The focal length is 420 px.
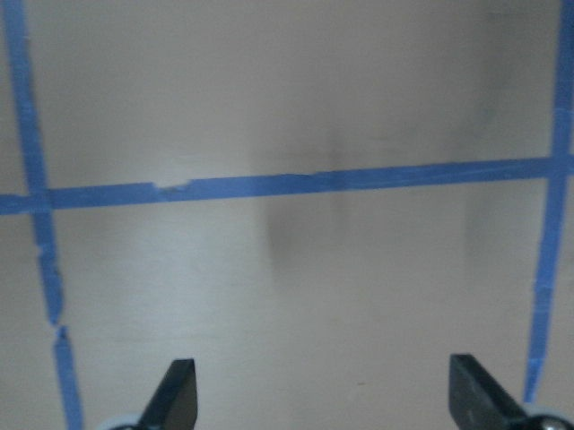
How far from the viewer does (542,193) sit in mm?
200

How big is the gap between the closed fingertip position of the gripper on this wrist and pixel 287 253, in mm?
60

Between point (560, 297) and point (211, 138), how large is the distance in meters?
0.192

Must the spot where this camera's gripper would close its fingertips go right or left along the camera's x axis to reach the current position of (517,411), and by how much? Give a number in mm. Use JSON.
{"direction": "right", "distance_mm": 49}

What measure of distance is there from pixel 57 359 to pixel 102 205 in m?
0.086

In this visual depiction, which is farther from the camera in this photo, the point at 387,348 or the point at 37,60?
the point at 387,348

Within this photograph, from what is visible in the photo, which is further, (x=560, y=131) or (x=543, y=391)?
(x=543, y=391)

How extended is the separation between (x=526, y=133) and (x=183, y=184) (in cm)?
16.2

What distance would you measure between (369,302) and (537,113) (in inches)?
4.69

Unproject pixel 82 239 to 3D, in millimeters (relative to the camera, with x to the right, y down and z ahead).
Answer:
(-98, 11, 200)

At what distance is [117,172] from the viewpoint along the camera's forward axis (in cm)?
19.3

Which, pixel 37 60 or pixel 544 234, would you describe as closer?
pixel 37 60

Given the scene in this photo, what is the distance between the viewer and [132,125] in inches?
7.45

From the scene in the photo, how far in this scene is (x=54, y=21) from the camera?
0.179 m

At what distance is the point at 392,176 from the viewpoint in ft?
0.646

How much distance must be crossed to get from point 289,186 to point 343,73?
0.186 ft

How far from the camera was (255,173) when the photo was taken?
19.5cm

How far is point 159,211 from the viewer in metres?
0.198

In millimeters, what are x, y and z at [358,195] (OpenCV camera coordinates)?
(33, -10, 198)

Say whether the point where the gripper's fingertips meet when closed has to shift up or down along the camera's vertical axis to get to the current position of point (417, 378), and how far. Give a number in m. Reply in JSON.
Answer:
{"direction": "down", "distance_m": 0.028}

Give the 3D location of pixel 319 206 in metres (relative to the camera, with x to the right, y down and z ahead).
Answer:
(0.015, -0.005, 0.199)

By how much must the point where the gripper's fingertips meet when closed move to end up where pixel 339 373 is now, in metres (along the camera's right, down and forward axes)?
(0.015, 0.024, 0.058)

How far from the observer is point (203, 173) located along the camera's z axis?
194mm

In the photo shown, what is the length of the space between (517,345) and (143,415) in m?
0.191

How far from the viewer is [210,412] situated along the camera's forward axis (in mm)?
222
